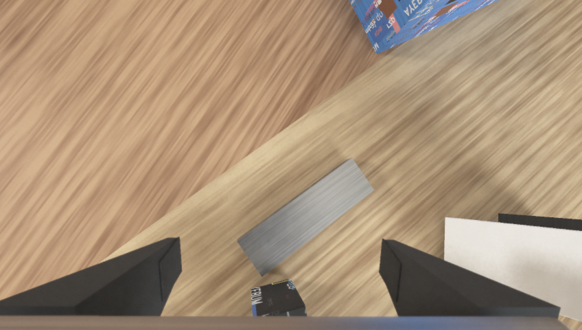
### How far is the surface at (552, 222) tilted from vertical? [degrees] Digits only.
0

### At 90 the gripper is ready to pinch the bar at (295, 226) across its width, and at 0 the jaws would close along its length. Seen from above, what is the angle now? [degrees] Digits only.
36

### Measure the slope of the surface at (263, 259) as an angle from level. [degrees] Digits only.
0

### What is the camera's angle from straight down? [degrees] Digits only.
11

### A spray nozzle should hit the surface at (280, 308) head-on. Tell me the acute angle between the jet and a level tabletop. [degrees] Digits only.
1

